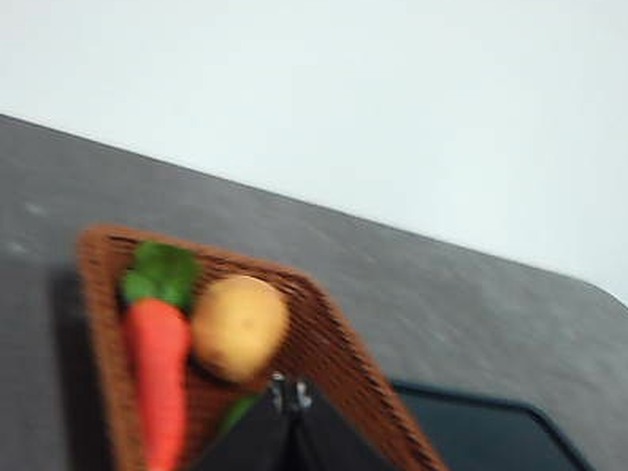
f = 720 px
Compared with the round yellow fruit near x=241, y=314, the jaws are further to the right in the image.
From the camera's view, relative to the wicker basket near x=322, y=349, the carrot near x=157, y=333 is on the left.
